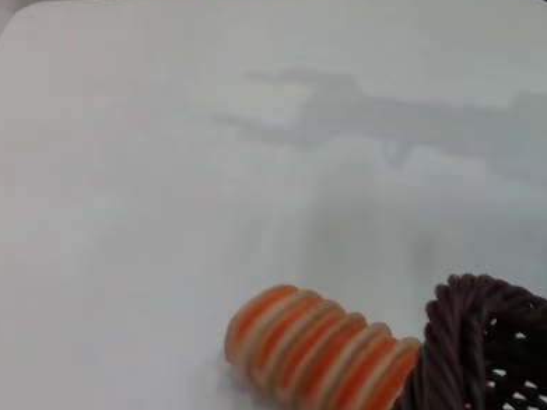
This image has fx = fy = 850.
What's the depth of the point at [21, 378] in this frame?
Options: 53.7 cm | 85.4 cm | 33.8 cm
53.7 cm
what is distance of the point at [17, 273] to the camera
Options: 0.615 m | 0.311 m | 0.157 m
0.615 m
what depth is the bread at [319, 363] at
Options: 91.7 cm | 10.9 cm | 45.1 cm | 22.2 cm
45.1 cm
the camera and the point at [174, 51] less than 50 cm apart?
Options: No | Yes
No
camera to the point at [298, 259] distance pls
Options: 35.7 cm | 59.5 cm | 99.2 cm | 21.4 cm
59.5 cm
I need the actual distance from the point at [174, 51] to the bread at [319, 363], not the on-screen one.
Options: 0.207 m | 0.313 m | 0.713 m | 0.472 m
0.472 m
